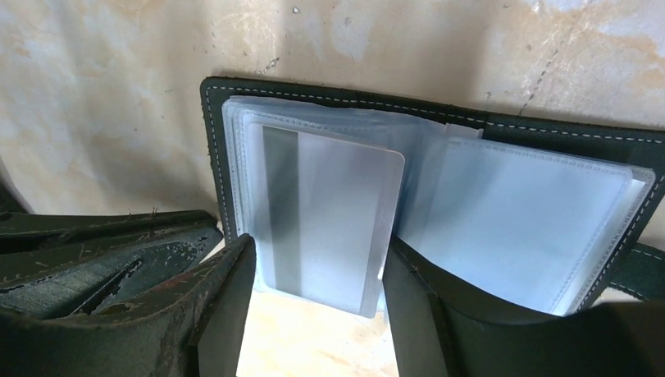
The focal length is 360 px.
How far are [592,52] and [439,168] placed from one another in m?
0.053

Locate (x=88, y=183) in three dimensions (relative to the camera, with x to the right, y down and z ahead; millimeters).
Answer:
(-130, -3, 186)

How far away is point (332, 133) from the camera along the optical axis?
0.118 meters

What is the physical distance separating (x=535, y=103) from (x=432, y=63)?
3.4 centimetres

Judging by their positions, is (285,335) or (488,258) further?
(285,335)

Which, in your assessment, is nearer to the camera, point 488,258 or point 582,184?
point 582,184

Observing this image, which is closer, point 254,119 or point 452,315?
point 452,315

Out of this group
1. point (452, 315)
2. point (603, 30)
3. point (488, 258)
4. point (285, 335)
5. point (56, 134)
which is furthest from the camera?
point (285, 335)

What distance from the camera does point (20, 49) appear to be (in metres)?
0.150

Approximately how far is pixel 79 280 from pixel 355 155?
11.1 centimetres

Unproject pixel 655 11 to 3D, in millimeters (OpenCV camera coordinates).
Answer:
(83, -45, 91)

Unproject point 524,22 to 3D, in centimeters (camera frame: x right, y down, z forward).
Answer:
(5.4, -4.7, 10.0)

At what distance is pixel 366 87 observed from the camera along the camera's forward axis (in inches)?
4.76

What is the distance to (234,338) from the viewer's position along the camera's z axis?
0.365 ft

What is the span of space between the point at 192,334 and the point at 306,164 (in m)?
0.066

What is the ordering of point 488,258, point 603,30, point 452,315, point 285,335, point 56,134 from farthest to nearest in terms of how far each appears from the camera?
1. point 285,335
2. point 56,134
3. point 488,258
4. point 603,30
5. point 452,315

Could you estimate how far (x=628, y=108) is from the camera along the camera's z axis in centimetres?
10.4

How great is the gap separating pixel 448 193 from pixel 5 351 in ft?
0.380

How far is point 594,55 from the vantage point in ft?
0.326

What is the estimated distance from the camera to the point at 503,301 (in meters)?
0.079

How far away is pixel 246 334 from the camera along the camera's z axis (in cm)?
22.5

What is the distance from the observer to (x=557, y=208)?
116mm
